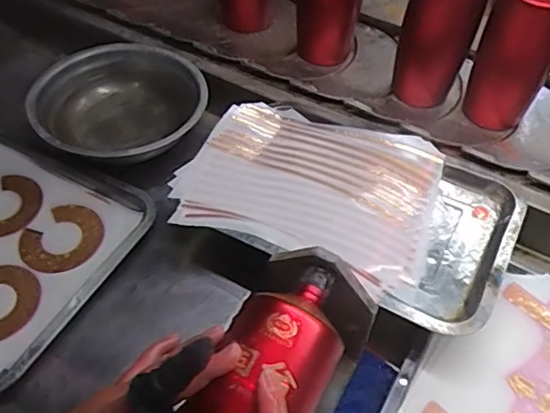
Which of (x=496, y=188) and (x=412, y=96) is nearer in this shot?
(x=496, y=188)

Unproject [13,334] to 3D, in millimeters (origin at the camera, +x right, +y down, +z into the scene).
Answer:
(-243, 119, 511)

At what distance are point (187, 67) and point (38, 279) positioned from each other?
1.058 feet

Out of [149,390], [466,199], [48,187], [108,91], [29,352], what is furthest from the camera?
[108,91]

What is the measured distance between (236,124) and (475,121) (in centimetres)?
29.7

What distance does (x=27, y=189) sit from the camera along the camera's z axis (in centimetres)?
64.2

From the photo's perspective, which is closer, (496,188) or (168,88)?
(496,188)

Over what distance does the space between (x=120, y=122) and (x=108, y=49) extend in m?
0.122

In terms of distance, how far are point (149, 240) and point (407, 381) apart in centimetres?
29.3

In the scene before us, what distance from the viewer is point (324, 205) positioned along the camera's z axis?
0.568 m

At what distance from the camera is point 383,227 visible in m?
0.549

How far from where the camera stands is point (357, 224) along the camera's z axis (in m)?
0.554

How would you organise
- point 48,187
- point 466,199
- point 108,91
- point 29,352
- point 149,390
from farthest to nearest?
point 108,91
point 48,187
point 466,199
point 29,352
point 149,390

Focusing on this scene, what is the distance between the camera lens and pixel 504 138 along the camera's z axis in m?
0.660

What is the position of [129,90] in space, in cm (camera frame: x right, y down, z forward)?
(-19.8, -15.8, 74.5)

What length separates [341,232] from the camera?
550 millimetres

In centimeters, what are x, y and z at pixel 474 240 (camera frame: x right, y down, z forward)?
(19.4, 3.3, 53.4)

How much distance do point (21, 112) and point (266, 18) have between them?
1.235 feet

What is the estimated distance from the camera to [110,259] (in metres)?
0.563

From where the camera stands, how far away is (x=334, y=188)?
58.1cm

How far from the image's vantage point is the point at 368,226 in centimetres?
55.1

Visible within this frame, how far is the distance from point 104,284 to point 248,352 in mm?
235
